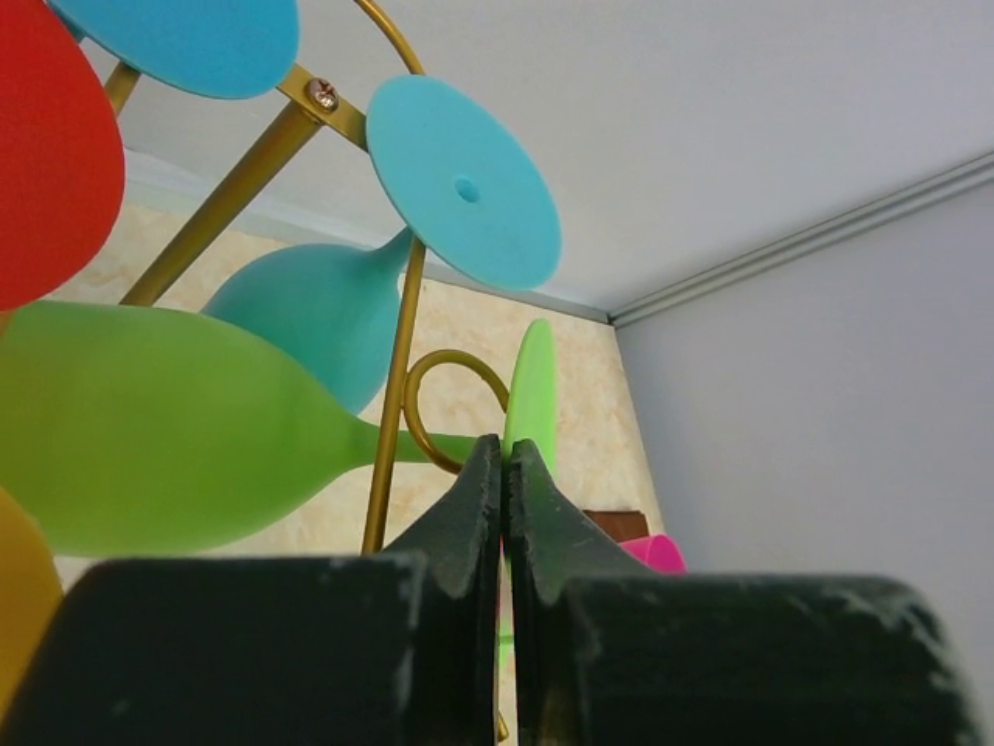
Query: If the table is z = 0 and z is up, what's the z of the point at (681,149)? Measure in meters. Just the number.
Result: 0.285
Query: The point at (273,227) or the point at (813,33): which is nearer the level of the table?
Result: point at (273,227)
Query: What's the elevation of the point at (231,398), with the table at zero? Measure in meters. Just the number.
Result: 0.289
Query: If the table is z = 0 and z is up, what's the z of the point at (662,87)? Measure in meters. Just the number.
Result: 0.315
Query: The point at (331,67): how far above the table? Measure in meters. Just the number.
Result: 0.164
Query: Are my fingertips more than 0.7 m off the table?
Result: no
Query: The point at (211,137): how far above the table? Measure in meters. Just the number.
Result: 0.050
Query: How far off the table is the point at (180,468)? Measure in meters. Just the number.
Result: 0.278
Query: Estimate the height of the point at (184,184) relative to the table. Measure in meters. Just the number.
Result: 0.000
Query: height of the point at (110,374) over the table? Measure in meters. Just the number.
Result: 0.271
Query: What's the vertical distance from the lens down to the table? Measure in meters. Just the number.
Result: 0.439
